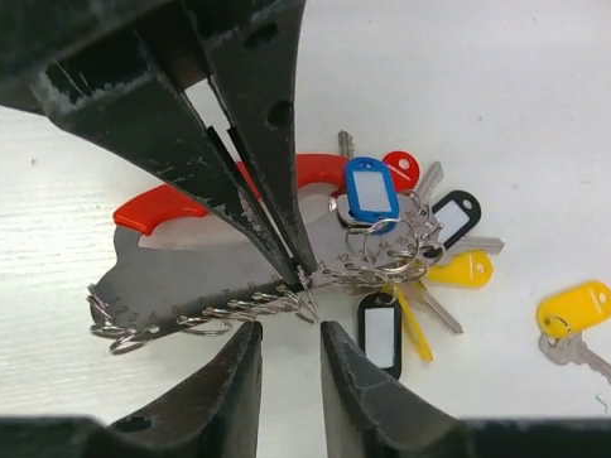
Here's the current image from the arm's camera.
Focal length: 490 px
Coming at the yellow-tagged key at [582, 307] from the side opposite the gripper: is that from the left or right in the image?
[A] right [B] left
[A]

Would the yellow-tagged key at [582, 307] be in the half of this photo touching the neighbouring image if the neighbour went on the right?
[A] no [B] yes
[B]

